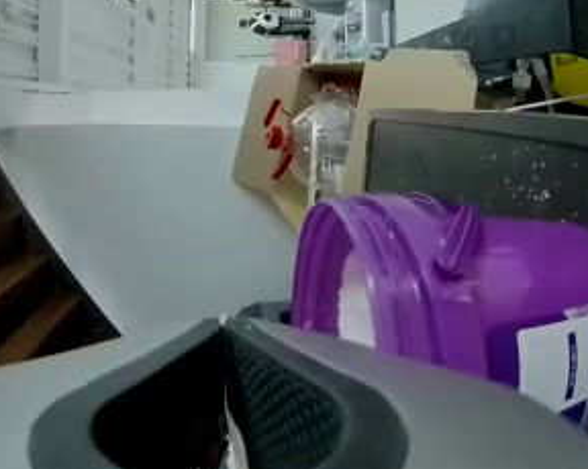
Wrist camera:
Prompt: In three-dimensional space, how far apart are the point at [86, 321] and the point at [480, 68]? In cm, please. Roughly is fine.
Response: 201 cm.

Prompt: Is distance camera to the point at [131, 25] smaller than 140 cm?
Response: No.

Prompt: the point at [72, 131] vs the point at [86, 321], which is further away
Response: The point at [86, 321].

